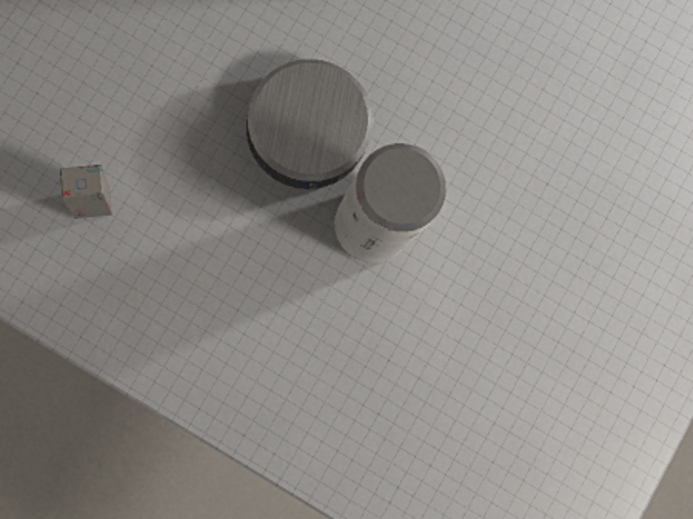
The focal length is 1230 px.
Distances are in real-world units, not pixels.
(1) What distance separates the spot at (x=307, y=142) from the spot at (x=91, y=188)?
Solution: ~5.9 in
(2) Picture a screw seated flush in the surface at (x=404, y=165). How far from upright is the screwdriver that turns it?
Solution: ~0°
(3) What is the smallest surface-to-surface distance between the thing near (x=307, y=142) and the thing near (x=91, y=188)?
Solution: ~3.9 in
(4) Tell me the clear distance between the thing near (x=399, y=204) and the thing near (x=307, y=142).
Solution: ~0.4 in
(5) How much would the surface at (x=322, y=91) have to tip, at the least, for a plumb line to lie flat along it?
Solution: ~90°
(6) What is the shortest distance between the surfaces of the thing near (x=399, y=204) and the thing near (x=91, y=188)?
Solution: ~6.0 in
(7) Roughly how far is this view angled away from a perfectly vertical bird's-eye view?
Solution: ~11°
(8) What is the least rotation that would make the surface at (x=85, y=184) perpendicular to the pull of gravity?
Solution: ~0°
